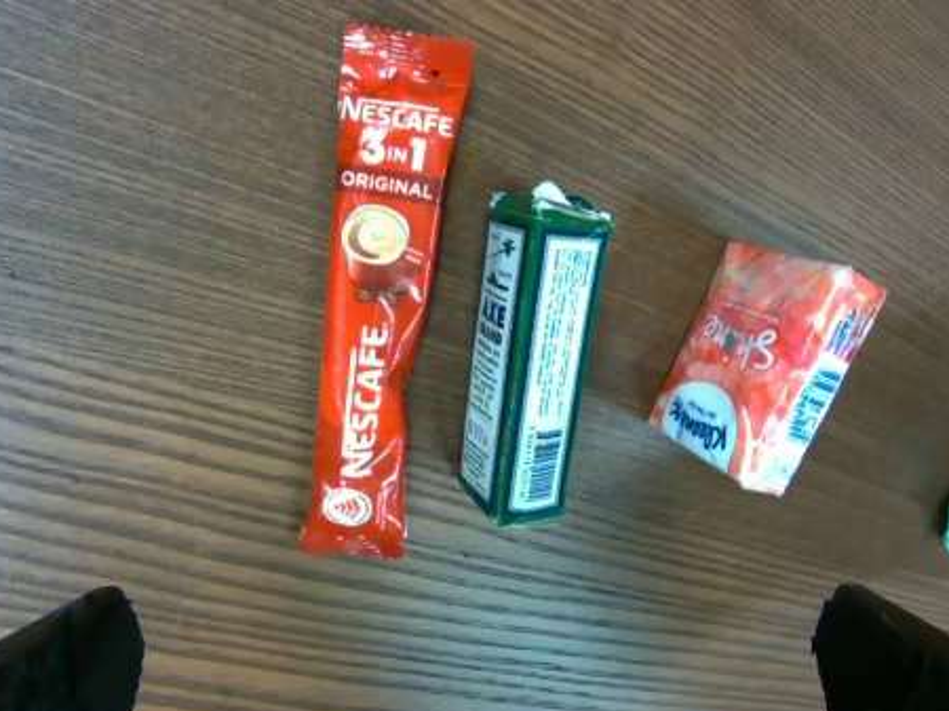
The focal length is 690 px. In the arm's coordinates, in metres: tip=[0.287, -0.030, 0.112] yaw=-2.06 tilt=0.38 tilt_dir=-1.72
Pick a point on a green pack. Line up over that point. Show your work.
Green pack: at (549, 233)
Spot straight below the gripper: (338, 374)
Offset right in the picture ≈ 0.054 m
Offset up in the picture ≈ 0.041 m
Picture right, in the arm's axes = (cos(yaw), sin(yaw)) = (cos(-2.06), sin(-2.06)) = (-0.470, -0.883)
Picture up, in the arm's axes = (-sin(yaw), cos(yaw)) = (0.883, -0.470)
Move = offset right × picture right + offset up × picture up = 0.054 × (-0.470, -0.883) + 0.041 × (0.883, -0.470) = (0.011, -0.067) m
Target = tip + move = (0.287, -0.030) + (0.011, -0.067) = (0.298, -0.097) m
Distance to move = √(0.011² + (-0.067)²) = 0.068 m
Lined up before the move (within 0.02 m)? 0.068 ≥ 0.02, so no
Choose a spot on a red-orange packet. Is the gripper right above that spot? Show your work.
Red-orange packet: at (403, 70)
Spot straight below the gripper: (338, 374)
Offset right in the picture ≈ 0.021 m
Offset up in the picture ≈ 0.082 m
Picture right, in the arm's axes = (cos(yaw), sin(yaw)) = (cos(-2.06), sin(-2.06)) = (-0.470, -0.883)
Picture up, in the arm's axes = (-sin(yaw), cos(yaw)) = (0.883, -0.470)
Move = offset right × picture right + offset up × picture up = 0.021 × (-0.470, -0.883) + 0.082 × (0.883, -0.470) = (0.063, -0.057) m
Target = tip + move = (0.287, -0.030) + (0.063, -0.057) = (0.350, -0.087) m
Distance to move = √(0.063² + (-0.057)²) = 0.085 m
Lined up (within 0.02 m)? 0.085 ≥ 0.02, so no
